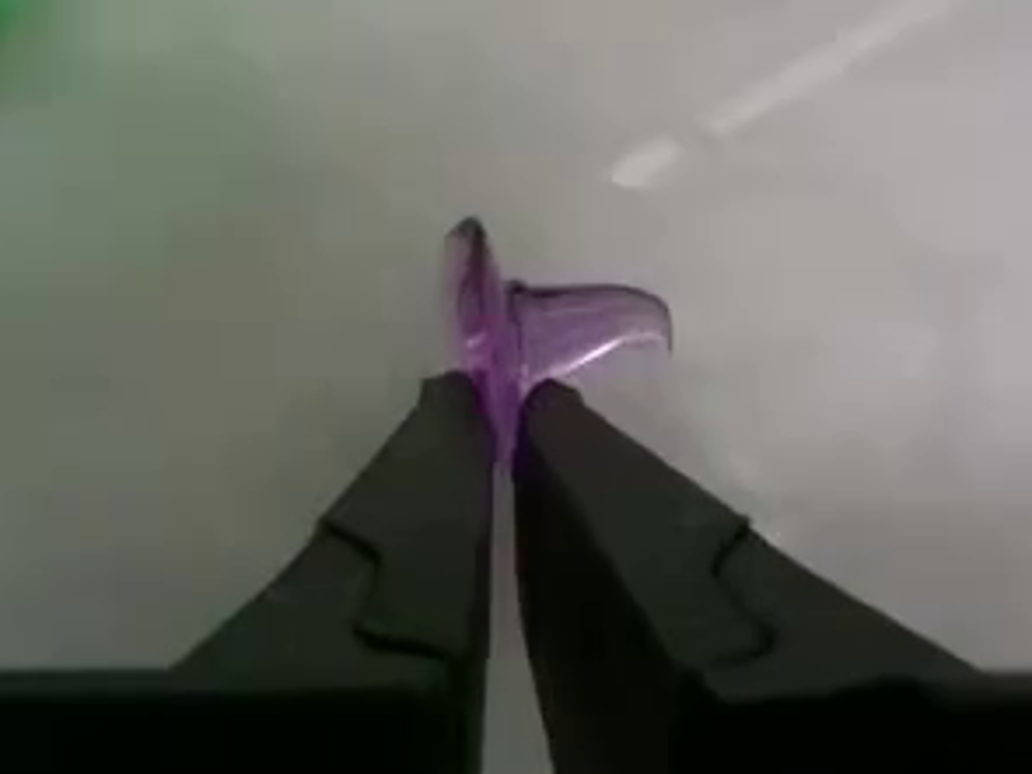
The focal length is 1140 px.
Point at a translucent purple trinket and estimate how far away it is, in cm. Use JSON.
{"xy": [536, 327], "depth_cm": 11.5}
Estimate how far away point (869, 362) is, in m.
0.116
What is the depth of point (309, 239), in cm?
12.1
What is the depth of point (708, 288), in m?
0.118
